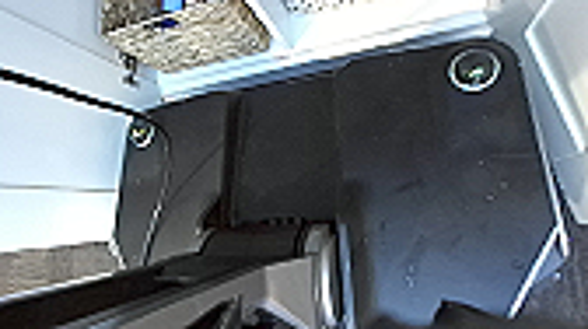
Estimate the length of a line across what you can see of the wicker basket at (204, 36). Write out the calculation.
Physical span ≈ 32.9 cm
Endpoints: (106, 36), (267, 36)
Apparent span = 267 - 106 = 161 px
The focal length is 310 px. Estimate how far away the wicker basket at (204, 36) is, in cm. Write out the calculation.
Depth = focal length * physical span / apparent span = 310 * 32.9 / 161 = 63.3 cm
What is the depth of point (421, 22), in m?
0.604
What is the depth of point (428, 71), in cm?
40.3
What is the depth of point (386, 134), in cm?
40.6
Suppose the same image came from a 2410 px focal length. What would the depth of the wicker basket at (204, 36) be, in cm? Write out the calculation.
Depth = focal length * physical span / apparent span = 2410 * 32.9 / 161 = 492.5 cm
